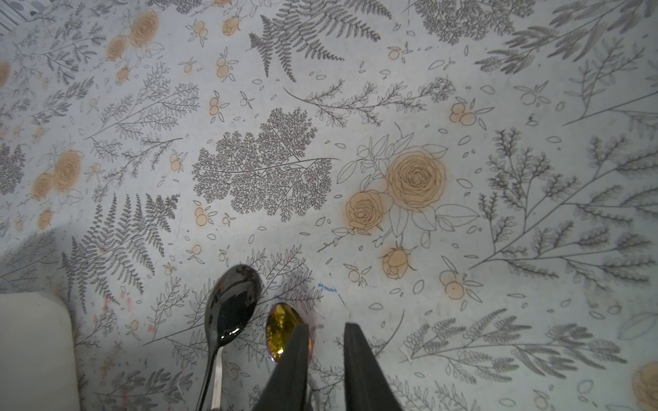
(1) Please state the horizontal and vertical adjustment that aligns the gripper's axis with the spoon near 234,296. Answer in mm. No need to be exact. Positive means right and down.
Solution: (-69, 44)
